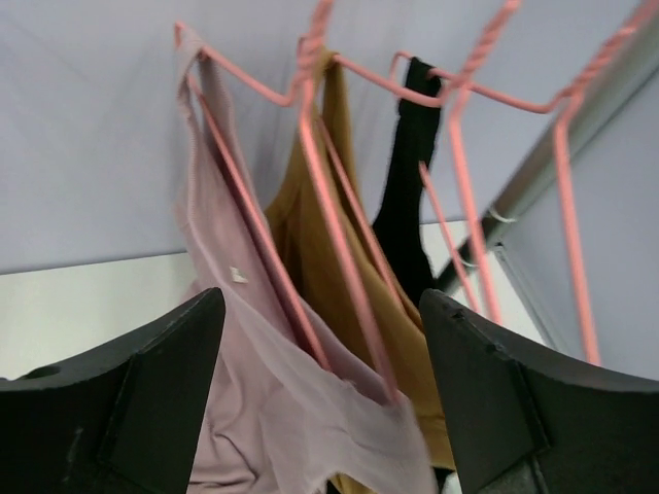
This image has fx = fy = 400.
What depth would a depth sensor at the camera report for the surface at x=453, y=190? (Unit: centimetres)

The surface at x=453, y=190 sits about 64.3 cm away.

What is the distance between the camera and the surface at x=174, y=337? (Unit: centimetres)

That's 10.2 cm.

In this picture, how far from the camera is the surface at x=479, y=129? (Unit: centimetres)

It's about 53.2 cm away.

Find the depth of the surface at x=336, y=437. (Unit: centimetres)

Around 19.8 cm.

